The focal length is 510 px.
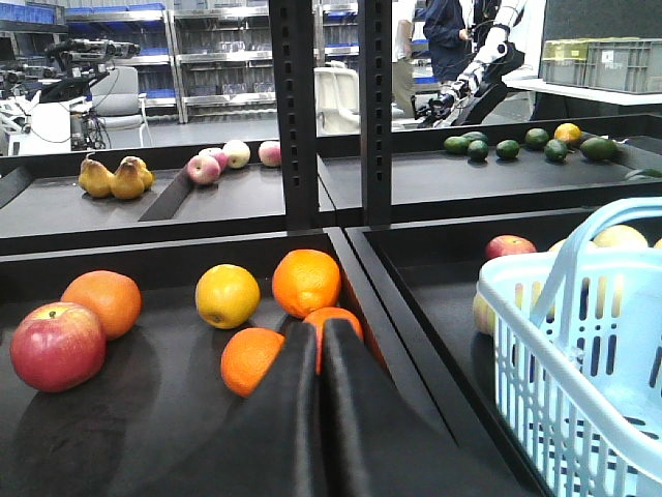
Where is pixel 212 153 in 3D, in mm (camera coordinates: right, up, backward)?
(-297, 210, -1444)

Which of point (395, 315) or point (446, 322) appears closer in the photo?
point (395, 315)

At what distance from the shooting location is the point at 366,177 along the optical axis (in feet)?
2.72

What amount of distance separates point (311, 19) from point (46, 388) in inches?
23.88

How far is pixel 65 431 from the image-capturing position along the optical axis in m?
0.52

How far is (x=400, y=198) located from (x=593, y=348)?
2.232 ft

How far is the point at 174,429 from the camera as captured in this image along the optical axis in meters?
0.52

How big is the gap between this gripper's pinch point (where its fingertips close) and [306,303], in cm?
54.6

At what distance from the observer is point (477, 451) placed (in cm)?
38.1

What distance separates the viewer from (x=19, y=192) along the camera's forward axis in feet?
4.59

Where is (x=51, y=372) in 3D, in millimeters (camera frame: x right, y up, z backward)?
(-281, -151, -545)

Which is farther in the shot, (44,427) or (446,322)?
(446,322)

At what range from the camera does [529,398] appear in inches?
16.58

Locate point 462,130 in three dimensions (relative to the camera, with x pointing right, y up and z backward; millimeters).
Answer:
(463, 311, -1637)

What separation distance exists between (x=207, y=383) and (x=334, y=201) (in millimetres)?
482

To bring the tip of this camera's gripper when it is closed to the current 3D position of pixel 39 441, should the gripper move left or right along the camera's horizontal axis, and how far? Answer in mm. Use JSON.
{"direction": "left", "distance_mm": 272}

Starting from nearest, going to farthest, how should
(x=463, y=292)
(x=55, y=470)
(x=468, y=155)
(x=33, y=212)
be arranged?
(x=55, y=470)
(x=463, y=292)
(x=33, y=212)
(x=468, y=155)

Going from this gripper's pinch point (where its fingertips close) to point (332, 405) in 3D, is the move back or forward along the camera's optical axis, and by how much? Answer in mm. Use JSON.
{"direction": "back", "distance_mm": 29}

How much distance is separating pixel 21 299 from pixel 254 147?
89.4 cm

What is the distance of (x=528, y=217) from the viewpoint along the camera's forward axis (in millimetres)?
849

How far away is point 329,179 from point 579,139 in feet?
2.93

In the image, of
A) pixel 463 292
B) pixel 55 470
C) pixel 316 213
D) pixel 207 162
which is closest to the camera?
pixel 55 470

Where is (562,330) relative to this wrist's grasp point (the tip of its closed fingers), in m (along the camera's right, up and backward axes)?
(0.167, -0.040, -0.233)

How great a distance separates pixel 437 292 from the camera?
2.514 feet

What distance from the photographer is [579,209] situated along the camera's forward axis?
87.5cm

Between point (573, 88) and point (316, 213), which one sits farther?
point (573, 88)

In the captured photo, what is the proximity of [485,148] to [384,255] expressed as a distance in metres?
0.81
